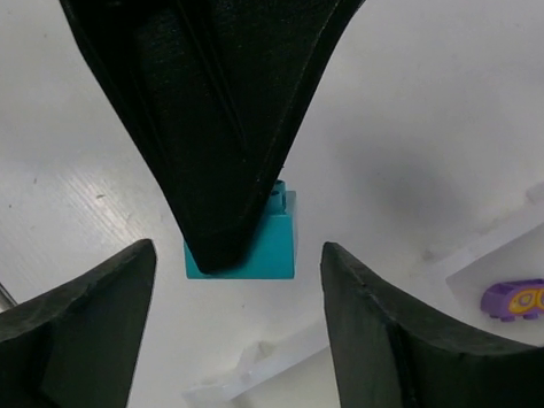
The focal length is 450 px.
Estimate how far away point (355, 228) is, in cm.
34.9
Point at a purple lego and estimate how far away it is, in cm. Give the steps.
Location: (517, 299)
Endpoints: (535, 279), (538, 315)
Apparent span = sqrt((538 - 535)**2 + (315 - 279)**2) = 36 px
Real span ~ 2.5 cm
Depth = focal length * real span / apparent span = 450 * 2.5 / 36 = 31.2 cm
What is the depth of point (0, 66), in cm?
38.4
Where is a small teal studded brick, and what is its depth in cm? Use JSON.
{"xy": [272, 254], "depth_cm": 13.1}
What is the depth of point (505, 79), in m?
0.351
